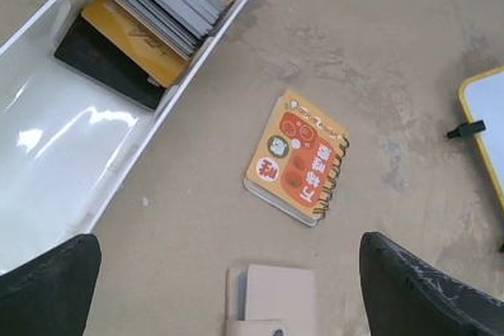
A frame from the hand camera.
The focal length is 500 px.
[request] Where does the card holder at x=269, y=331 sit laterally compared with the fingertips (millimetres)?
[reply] right 20
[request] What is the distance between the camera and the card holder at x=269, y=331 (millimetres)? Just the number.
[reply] 377
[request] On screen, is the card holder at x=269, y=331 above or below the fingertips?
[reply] below
